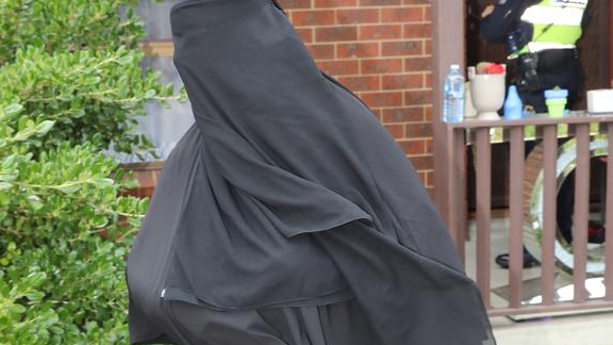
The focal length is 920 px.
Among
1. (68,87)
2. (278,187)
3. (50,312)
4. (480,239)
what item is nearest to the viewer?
(278,187)

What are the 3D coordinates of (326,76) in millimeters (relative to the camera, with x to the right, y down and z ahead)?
(52, -255, 2438)

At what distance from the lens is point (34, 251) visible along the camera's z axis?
3197 millimetres

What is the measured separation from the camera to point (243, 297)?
2.32 metres

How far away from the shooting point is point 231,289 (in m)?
2.33

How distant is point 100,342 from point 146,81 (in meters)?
1.37

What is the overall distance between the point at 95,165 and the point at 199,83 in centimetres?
76

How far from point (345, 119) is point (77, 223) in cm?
134

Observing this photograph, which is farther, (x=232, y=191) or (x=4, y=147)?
(x=4, y=147)

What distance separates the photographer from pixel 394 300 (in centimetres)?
241

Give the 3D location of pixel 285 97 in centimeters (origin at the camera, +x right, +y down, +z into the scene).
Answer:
(-5, -19, 232)

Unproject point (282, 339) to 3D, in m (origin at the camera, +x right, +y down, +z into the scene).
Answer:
(-0.06, 0.44, 2.42)

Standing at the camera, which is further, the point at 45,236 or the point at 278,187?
the point at 45,236

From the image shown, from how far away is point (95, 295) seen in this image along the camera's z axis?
10.6ft

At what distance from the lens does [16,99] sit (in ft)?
10.0

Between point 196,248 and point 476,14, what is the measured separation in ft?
16.6

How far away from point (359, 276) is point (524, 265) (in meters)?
3.47

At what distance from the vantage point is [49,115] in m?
3.81

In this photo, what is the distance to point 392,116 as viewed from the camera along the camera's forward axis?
5386mm

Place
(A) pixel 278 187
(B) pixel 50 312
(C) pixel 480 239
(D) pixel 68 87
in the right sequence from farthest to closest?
(C) pixel 480 239
(D) pixel 68 87
(B) pixel 50 312
(A) pixel 278 187

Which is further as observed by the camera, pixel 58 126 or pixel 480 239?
pixel 480 239

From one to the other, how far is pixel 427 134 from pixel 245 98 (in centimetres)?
323

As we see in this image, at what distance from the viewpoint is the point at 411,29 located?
5284 millimetres
